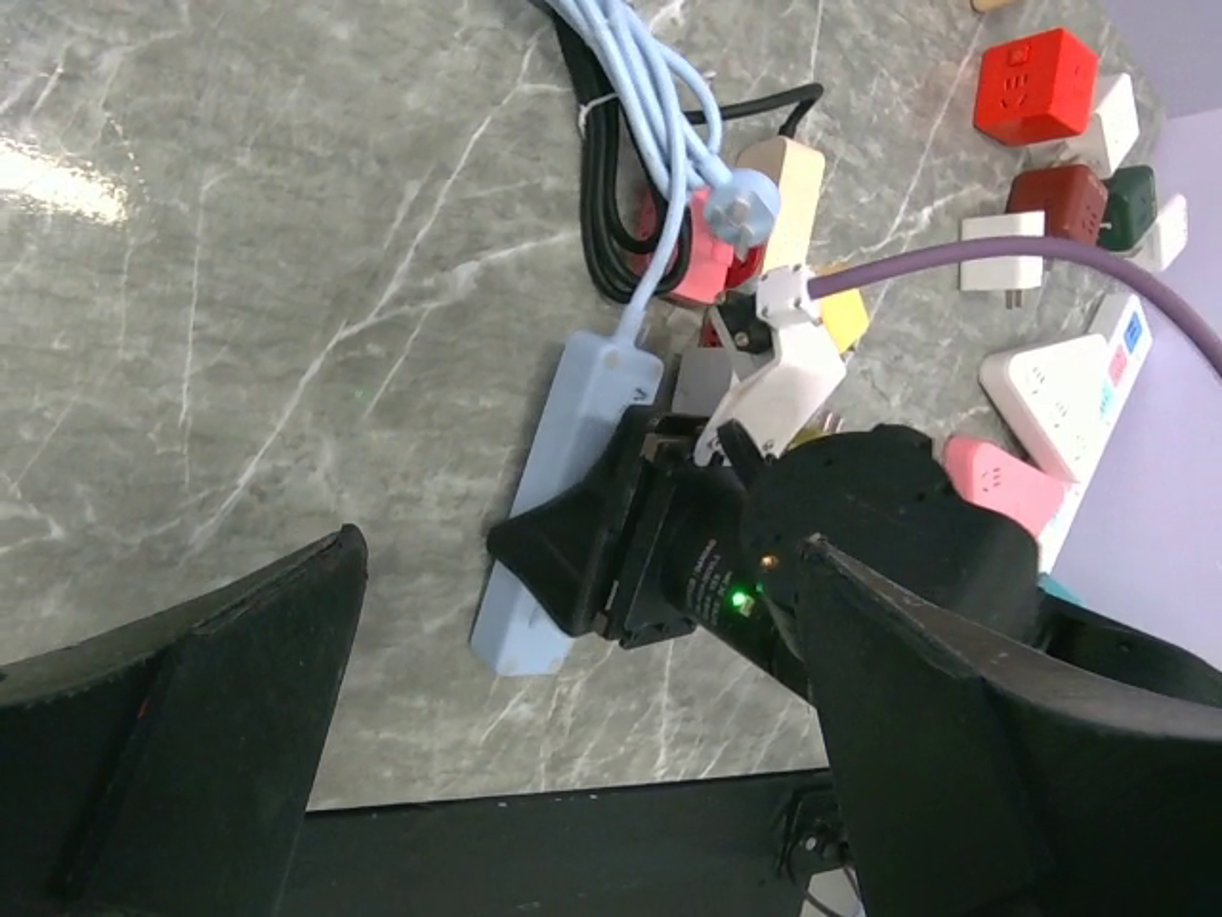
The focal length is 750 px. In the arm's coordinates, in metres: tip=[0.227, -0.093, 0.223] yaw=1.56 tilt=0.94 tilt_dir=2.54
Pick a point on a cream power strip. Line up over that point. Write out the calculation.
Cream power strip: at (800, 176)
Spot straight below the gripper: (292, 443)
Gap right in the picture ≈ 0.259 m
Gap up in the picture ≈ 0.137 m
Picture right, in the arm's axes = (cos(yaw), sin(yaw)) = (cos(1.56), sin(1.56)) = (0.011, 1.000)
Picture up, in the arm's axes = (-sin(yaw), cos(yaw)) = (-1.000, 0.011)
Move = gap right × picture right + gap up × picture up = 0.259 × (0.011, 1.000) + 0.137 × (-1.000, 0.011) = (-0.134, 0.261) m
New position = tip + move = (0.227, -0.093) + (-0.134, 0.261) = (0.093, 0.168) m
Distance to move = √((-0.134)² + 0.261²) = 0.293 m
Lined up already (within 0.02 m)? 0.293 ≥ 0.02, so no
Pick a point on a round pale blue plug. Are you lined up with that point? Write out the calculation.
Round pale blue plug: at (743, 209)
Spot straight below the gripper: (292, 443)
Gap right in the picture ≈ 0.194 m
Gap up in the picture ≈ 0.109 m
Picture right, in the arm's axes = (cos(yaw), sin(yaw)) = (cos(1.56), sin(1.56)) = (0.011, 1.000)
Picture up, in the arm's axes = (-sin(yaw), cos(yaw)) = (-1.000, 0.011)
Move = gap right × picture right + gap up × picture up = 0.194 × (0.011, 1.000) + 0.109 × (-1.000, 0.011) = (-0.107, 0.195) m
New position = tip + move = (0.227, -0.093) + (-0.107, 0.195) = (0.120, 0.102) m
Distance to move = √((-0.107)² + 0.195²) = 0.222 m
Lined up (within 0.02 m)? 0.222 ≥ 0.02, so no
